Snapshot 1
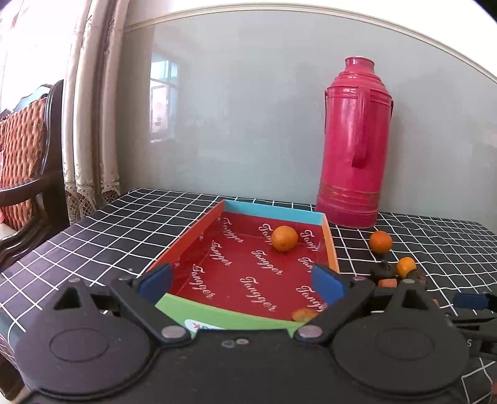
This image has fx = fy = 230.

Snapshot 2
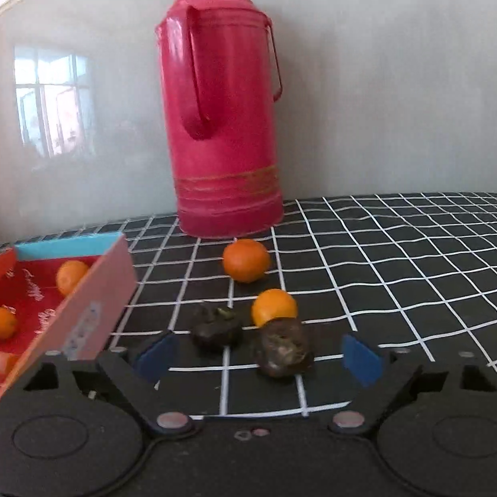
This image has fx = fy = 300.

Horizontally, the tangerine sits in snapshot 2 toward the left.
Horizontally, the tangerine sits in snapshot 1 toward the right.
